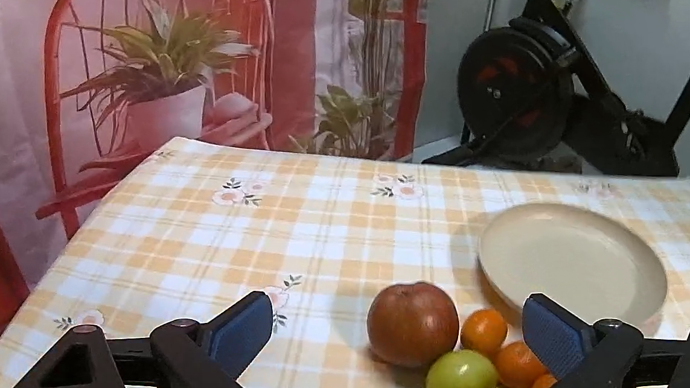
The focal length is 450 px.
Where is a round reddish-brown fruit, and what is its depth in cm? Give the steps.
Location: (413, 321)
Endpoints: (367, 324), (459, 324)
Size in the image = 459 - 367 = 92 px
True size ≈ 6.4 cm
Distance = focal length * true size / size in the image = 450 * 6.4 / 92 = 31.3 cm
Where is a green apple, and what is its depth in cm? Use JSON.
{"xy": [463, 378], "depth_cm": 27.0}
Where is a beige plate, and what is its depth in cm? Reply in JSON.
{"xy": [597, 269], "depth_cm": 42.5}
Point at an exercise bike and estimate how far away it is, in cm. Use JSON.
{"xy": [520, 103], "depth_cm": 146.5}
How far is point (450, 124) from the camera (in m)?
1.835
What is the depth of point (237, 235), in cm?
44.2
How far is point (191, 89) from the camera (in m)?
0.654
